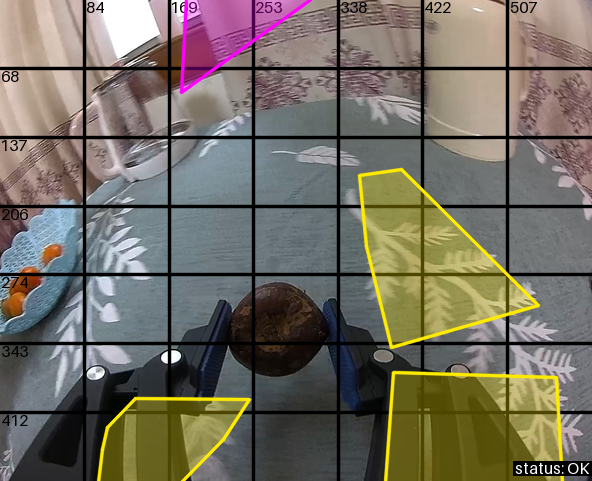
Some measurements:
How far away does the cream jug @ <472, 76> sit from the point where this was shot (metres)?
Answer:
roughly 0.181 m
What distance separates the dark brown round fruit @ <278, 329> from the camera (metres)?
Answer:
roughly 0.102 m
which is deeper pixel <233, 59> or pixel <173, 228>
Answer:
pixel <233, 59>
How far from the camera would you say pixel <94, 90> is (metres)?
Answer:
roughly 0.273 m
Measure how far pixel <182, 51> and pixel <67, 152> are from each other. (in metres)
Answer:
roughly 0.456 m
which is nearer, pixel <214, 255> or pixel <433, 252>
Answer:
pixel <433, 252>
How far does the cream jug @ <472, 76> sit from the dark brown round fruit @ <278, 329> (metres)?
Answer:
roughly 0.283 m
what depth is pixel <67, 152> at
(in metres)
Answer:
roughly 0.520 m
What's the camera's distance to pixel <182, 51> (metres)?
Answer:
roughly 0.433 m
